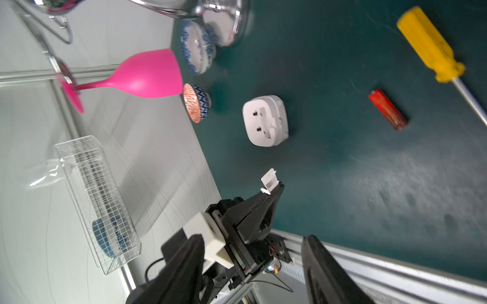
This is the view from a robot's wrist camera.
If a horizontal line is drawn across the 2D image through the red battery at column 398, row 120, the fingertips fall below it.
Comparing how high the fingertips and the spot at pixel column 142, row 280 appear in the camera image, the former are higher.
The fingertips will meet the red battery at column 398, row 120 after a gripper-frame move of 0.167 m right, 0.029 m up and 0.121 m forward.
